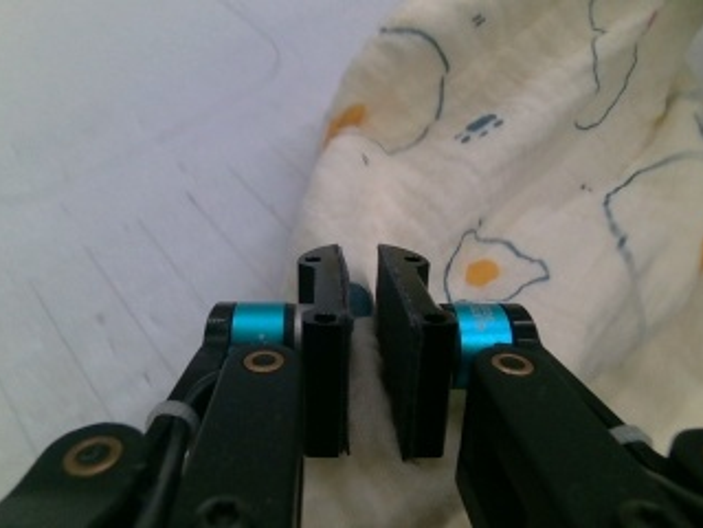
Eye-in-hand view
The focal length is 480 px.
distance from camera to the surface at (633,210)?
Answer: 17.5 cm or so.
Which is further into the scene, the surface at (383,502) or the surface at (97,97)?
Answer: The surface at (97,97) sits farther back.
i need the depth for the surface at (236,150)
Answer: Around 18.3 cm.
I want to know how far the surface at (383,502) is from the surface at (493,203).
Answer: It's about 10.9 cm.
